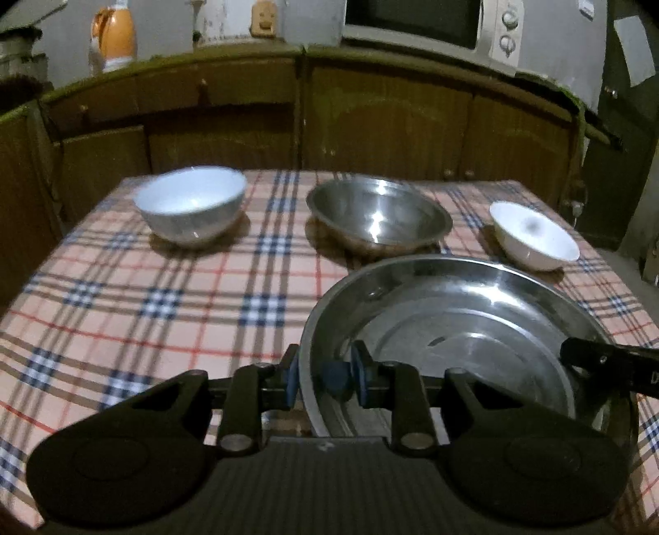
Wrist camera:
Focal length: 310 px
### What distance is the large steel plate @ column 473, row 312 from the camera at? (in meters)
0.225 meters.

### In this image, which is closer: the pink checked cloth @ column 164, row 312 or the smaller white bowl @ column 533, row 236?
The pink checked cloth.

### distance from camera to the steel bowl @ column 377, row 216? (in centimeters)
39.7 centimeters.

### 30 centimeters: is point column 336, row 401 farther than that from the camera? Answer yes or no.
No.

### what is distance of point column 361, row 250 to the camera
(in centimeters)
31.8 centimeters.

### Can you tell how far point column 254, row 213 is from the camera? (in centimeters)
40.3 centimeters.

